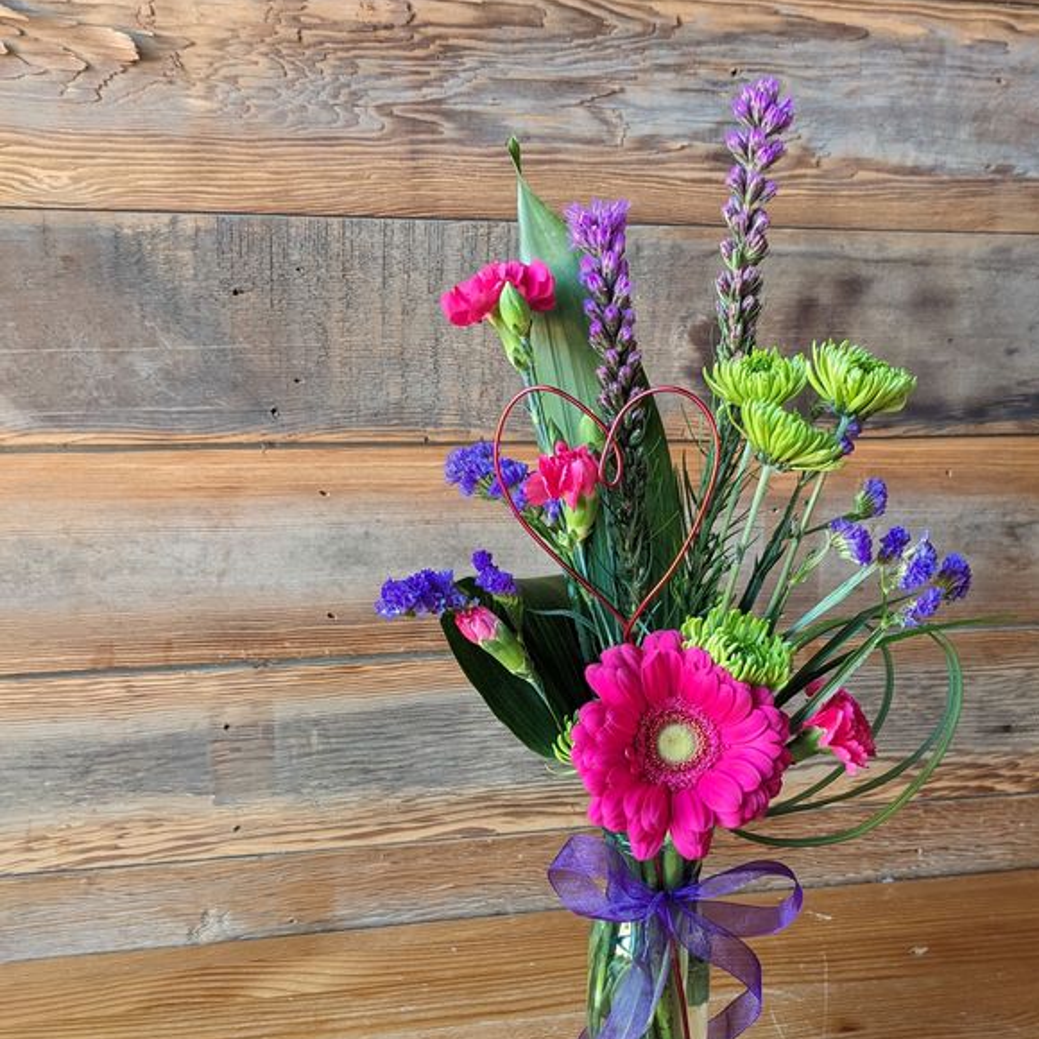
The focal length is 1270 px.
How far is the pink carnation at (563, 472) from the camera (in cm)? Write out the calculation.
Edges: (526, 481), (599, 481)
Real size ~ 3.3 cm
Size in pixels = 599 - 526 = 73 px
Distance = focal length * real size / size in pixels = 1270 * 3.3 / 73 = 57.4 cm
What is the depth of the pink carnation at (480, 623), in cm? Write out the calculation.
Edges: (455, 624), (501, 624)
Real size ~ 2.1 cm
Size in pixels = 501 - 455 = 46 px
Distance = focal length * real size / size in pixels = 1270 * 2.1 / 46 = 58.0 cm
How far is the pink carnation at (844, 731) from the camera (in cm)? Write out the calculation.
Edges: (821, 704), (870, 760)
Real size ~ 3.5 cm
Size in pixels = sqrt((870 - 821)**2 + (760 - 704)**2) = 74 px
Distance = focal length * real size / size in pixels = 1270 * 3.5 / 74 = 60.1 cm
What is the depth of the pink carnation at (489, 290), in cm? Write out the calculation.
Edges: (440, 302), (555, 280)
Real size ~ 5.5 cm
Size in pixels = sqrt((555 - 440)**2 + (302 - 280)**2) = 117 px
Distance = focal length * real size / size in pixels = 1270 * 5.5 / 117 = 59.7 cm
